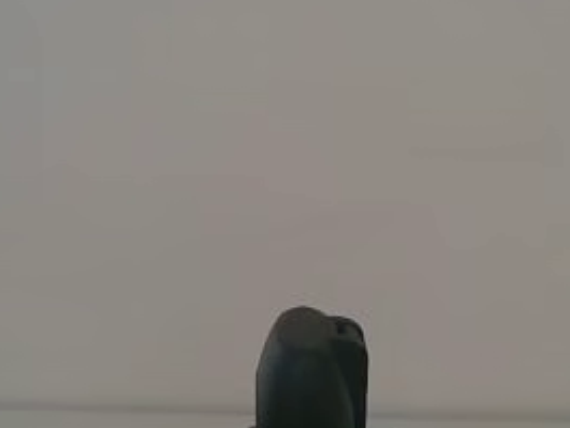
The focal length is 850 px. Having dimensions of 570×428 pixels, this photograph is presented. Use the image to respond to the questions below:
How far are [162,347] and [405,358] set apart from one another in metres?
0.179

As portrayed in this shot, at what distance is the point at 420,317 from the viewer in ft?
1.753

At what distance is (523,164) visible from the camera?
482mm

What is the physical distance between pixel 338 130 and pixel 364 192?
0.134 feet

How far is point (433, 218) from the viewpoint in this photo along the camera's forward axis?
1.671ft

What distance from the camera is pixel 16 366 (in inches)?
26.13

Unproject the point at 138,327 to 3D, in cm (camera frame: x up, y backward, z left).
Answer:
(-8.4, -61.1, 10.7)

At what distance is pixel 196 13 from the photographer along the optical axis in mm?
511

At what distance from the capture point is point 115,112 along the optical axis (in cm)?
55.1

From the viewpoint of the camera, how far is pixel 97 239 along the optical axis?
593 mm

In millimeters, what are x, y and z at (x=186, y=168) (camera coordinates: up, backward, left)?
(28, -550, 64)

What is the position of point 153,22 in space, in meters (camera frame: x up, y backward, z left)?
(0.114, -0.521, 0.079)

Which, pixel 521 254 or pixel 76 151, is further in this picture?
pixel 76 151

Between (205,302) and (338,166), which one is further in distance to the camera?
(205,302)

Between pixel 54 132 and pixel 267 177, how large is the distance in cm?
15.1

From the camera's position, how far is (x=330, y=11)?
48.6 centimetres

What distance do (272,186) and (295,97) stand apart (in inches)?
2.32

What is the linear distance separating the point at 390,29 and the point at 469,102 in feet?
0.196

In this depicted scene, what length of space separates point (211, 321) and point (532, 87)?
0.263 meters

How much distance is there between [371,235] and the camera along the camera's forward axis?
20.69 inches

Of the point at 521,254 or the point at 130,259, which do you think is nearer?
the point at 521,254
